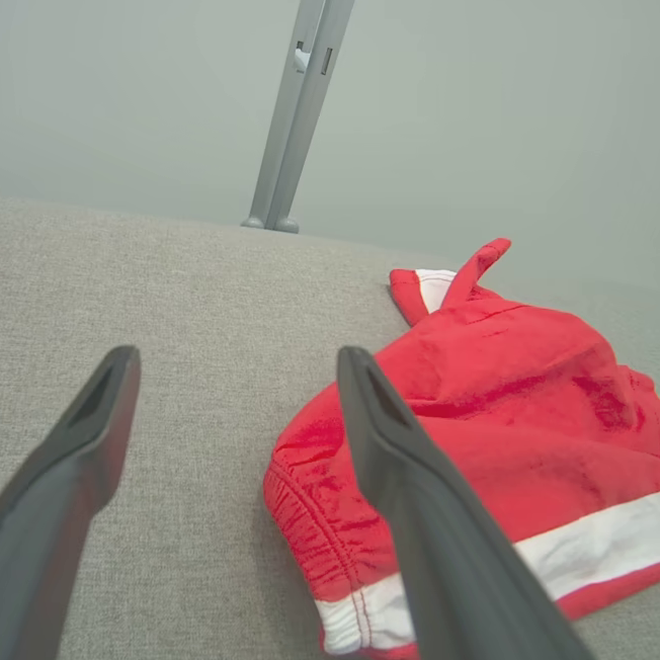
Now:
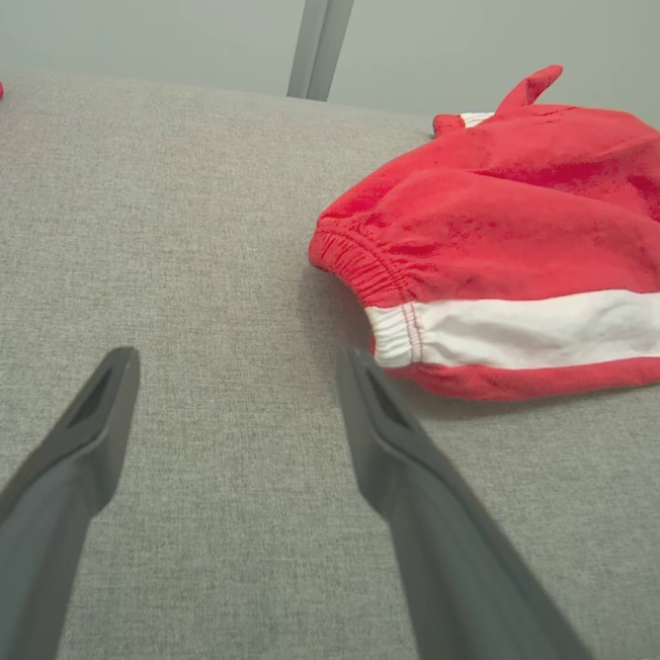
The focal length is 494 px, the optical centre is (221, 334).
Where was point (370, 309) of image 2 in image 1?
[321, 603]
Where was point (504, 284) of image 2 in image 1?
hidden
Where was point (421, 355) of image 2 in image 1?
[371, 642]
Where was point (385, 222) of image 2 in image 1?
[337, 485]
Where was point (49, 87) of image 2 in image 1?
[11, 235]
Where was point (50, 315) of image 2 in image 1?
out of view
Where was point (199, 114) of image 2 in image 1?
[162, 271]
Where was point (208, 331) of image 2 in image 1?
[158, 581]
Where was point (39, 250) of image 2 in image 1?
out of view
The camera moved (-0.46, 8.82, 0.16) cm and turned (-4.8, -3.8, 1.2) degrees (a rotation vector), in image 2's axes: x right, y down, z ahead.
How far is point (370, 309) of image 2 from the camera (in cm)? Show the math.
Match in image 1: (321, 603)
Lens distortion: small
Without the rotation = (321, 603) rotated by (4.8, 3.8, -1.2) degrees = (356, 553)
Shift in y = 553 - 309 = 244 px
Pixels from centre = 553 - 334 = 219 px
Depth = (focal length * move down - pixels from centre * move ahead) / shift = (494 * 8.82 - 219 * 0.16) / 244 = (4357.08 - 35.04) / 244 = 4322.04 / 244 = 17.7 cm
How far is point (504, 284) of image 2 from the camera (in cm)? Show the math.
Match in image 1: hidden, so can't triangulate
Depth by eye ≈ 19.6 cm
